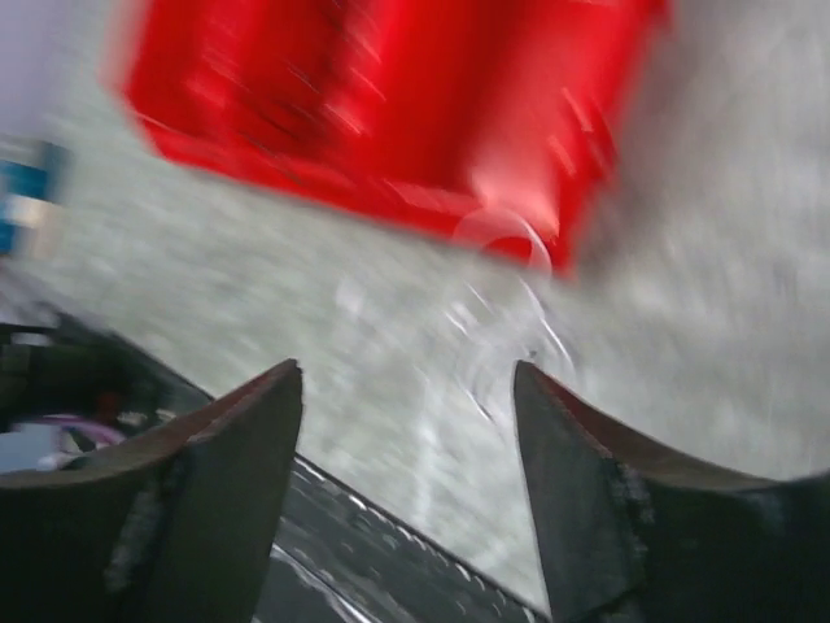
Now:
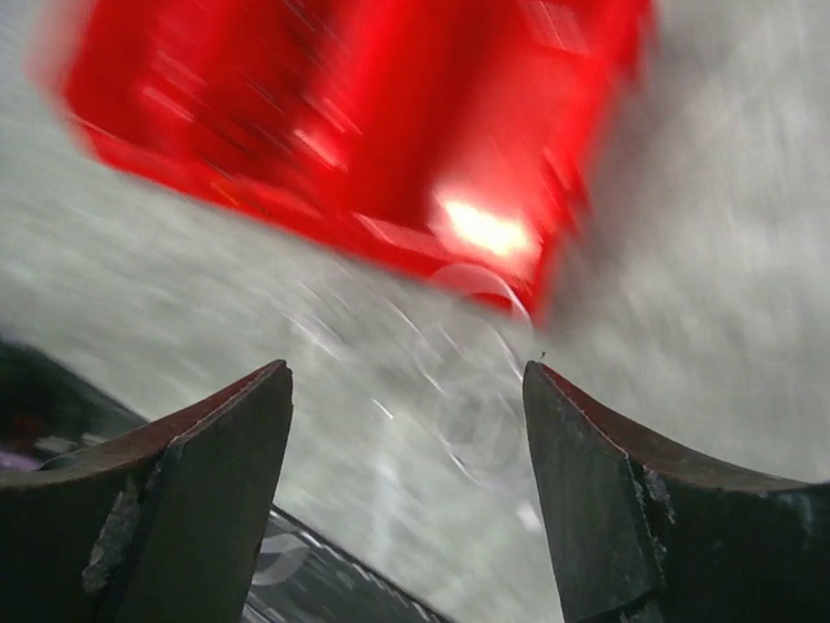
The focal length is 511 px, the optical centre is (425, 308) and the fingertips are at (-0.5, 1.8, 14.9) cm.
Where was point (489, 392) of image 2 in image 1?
[524, 350]
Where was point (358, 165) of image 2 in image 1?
[382, 130]
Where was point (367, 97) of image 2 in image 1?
[390, 63]
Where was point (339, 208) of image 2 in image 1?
[369, 175]
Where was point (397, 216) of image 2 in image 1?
[430, 182]
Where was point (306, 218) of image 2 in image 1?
[341, 189]
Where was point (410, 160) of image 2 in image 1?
[440, 127]
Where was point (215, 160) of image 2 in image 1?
[259, 142]
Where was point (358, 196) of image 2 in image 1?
[385, 162]
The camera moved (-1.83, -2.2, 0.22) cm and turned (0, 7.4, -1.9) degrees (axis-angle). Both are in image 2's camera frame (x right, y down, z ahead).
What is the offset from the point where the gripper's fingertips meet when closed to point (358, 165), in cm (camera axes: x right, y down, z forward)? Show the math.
Same point in image 1: (382, 130)
Lens distortion: small
Without the rotation = (382, 130) rotated by (0, -7.4, 1.9) degrees = (321, 124)
Shift in y = 124 − 165 = -41 px
Pixels from centre = 124 − 308 = -184 px
Depth = (focal length × move down − pixels from centre × move ahead) / shift = (511 × (-2.2) − (-184) × 0.22) / (-41) = (-1124.2 − (-40.48)) / (-41) = -1083.72 / (-41) = 26.4 cm
Right of the camera = (x − centre x) × depth / focal length = (358 − 425) × 26.4 / 511 = -3.5 cm
Down from the camera = (y − centre y) × depth / focal length = (165 − 308) × 26.4 / 511 = -7.4 cm
From the fingertips = (right, down, depth) − fingertips = (-3.5, -7.4, 26.4) − (-0.5, 1.8, 14.9) = (-3.0, -9.2, 11.5) cm
Between the fingers? no
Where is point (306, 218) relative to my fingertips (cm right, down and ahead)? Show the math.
Same point in image 1: (341, 189)
Lens distortion: small
Without the rotation = (341, 189) rotated by (0, -7.4, 1.9) degrees = (276, 182)
Shift in y = 182 − 218 = -36 px
Pixels from centre = 182 − 308 = -126 px
Depth = (focal length × move down − pixels from centre × move ahead) / shift = (511 × (-2.2) − (-126) × 0.22) / (-36) = (-1124.2 − (-27.72)) / (-36) = -1096.48 / (-36) = 30.5 cm
Right of the camera = (x − centre x) × depth / focal length = (306 − 425) × 30.5 / 511 = -7.1 cm
Down from the camera = (y − centre y) × depth / focal length = (218 − 308) × 30.5 / 511 = -5.4 cm
From the fingertips = (right, down, depth) − fingertips = (-7.1, -5.4, 30.5) − (-0.5, 1.8, 14.9) = (-6.6, -7.2, 15.6) cm
Between the fingers? no
